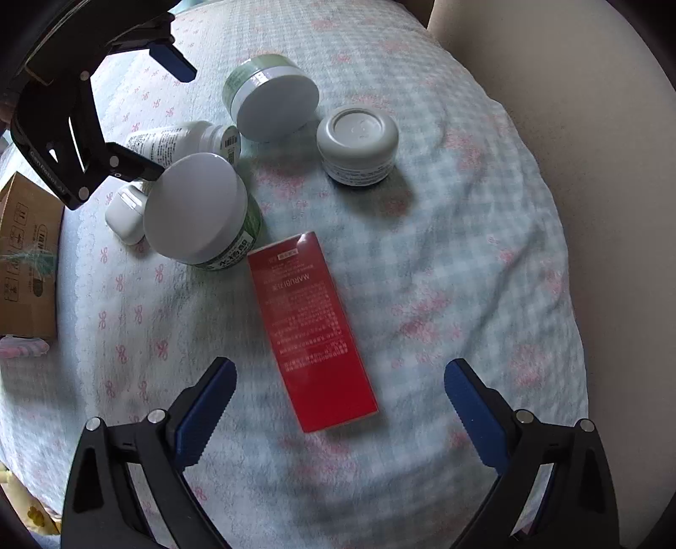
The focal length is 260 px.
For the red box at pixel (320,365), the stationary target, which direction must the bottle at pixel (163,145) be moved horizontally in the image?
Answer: right
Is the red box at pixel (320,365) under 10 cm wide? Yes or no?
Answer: yes
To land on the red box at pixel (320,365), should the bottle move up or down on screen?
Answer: down
